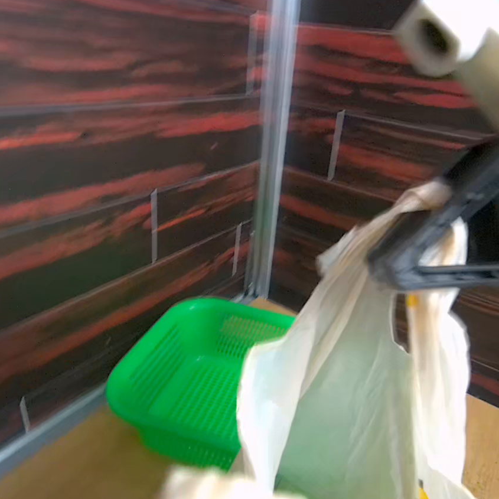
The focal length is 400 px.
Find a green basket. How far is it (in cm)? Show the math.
Position in the image: (172, 384)
Endpoints: (157, 452), (222, 299)
Apparent span = √((222 - 157)² + (452 - 299)²) = 166 px
True span ≈ 23.7 cm
Distance from the camera = focal length × true span / apparent span = 400 × 23.7 / 166 = 57.1 cm
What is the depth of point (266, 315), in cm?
62.9
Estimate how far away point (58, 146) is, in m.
0.432
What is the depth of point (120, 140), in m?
0.496
